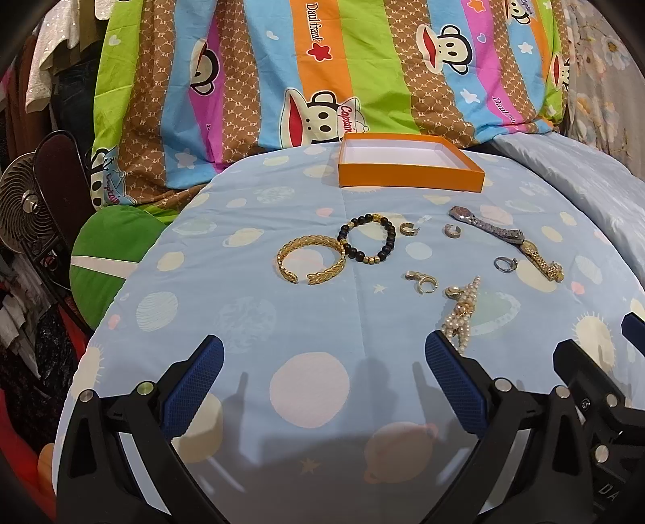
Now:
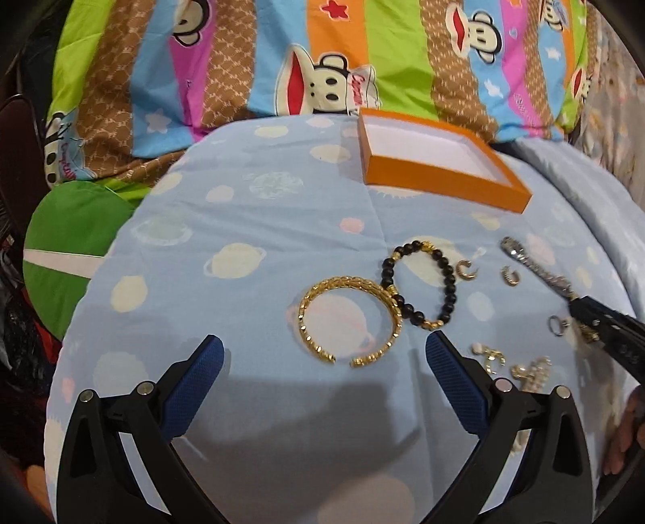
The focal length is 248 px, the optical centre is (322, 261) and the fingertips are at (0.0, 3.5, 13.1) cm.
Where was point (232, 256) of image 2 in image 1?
[242, 235]
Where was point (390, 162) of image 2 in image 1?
[355, 168]
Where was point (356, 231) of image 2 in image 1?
[326, 214]
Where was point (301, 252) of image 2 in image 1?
[287, 229]
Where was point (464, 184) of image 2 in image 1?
[422, 175]
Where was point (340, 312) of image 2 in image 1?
[308, 257]
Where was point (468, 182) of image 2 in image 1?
[426, 172]
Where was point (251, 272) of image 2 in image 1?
[253, 242]
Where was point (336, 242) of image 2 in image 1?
[311, 222]
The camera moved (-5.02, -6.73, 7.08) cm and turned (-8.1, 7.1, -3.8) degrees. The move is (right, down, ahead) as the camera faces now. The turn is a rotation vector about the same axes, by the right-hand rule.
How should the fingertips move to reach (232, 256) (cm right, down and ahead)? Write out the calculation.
In image 1: (242, 235)
Lens distortion: small
Corrected for the turn = (242, 235) rotated by (8.1, -7.1, 3.8) degrees = (207, 190)
Disparity in y = 190 − 256 = -66 px
Pixels from centre = 190 − 261 = -71 px
Depth = (focal length × move down − pixels from centre × move ahead) ÷ disparity = (248 × (-6.73) − (-71) × 7.08) ÷ (-66) = (-1669.04 − (-502.68)) ÷ (-66) = -1166.36 ÷ (-66) = 17.7 cm
Right of the camera ≈ -6.7 cm
Down from the camera ≈ -0.4 cm
Offset = (right, down, depth) − fingertips = (-6.7, -0.4, 17.7) − (0.0, 3.5, 13.1) = (-6.7, -3.9, 4.6) cm
Would closing now pinch that exact spot? no
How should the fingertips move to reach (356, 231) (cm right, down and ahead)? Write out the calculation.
In image 1: (326, 214)
Lens distortion: small
Corrected for the turn = (326, 214) rotated by (8.1, -7.1, 3.8) degrees = (299, 175)
Disparity in x = 299 − 356 = -57 px
Pixels from centre = 299 − 322 = -23 px
Depth = (focal length × move right − pixels from centre × move ahead) ÷ disparity = (248 × (-5.02) − (-23) × 7.08) ÷ (-57) = (-1244.96 − (-162.84)) ÷ (-57) = -1082.12 ÷ (-57) = 19.0 cm
Right of the camera = (x − centre x) × depth ÷ focal length = (356 − 322) × 19.0 ÷ 248 = 2.6 cm
Down from the camera = (y − centre y) × depth ÷ focal length = (231 − 261) × 19.0 ÷ 248 = -2.3 cm
Offset = (right, down, depth) − fingertips = (2.6, -2.3, 19.0) − (0.0, 3.5, 13.1) = (2.6, -5.8, 5.9) cm
Would closing now pinch that exact spot? no
